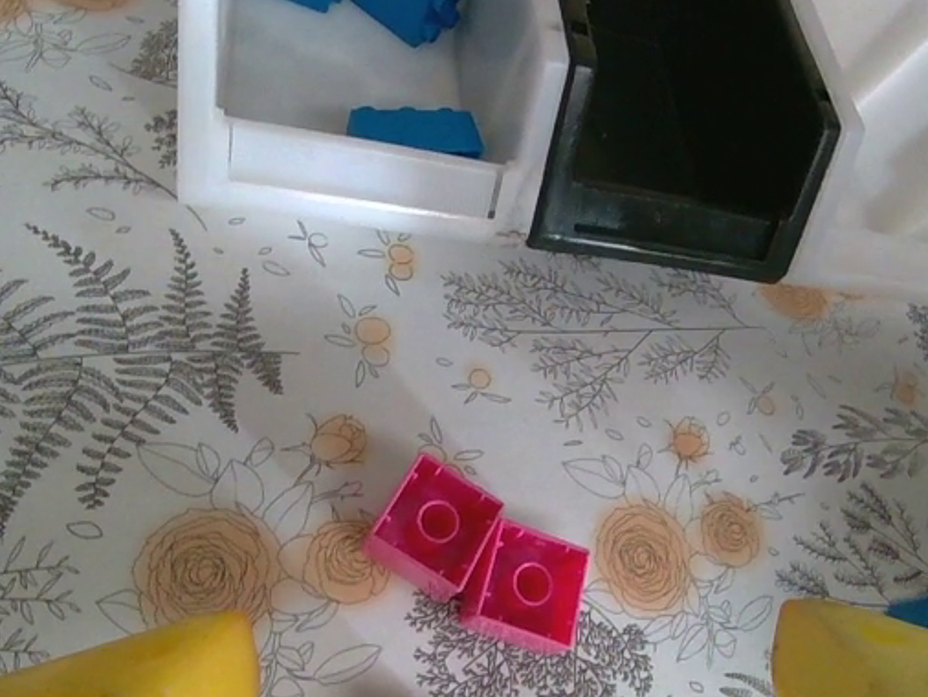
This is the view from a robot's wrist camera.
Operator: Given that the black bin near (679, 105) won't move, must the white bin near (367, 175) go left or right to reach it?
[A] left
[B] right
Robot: [B] right
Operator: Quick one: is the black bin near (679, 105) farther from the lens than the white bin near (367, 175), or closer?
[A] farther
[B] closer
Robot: [A] farther
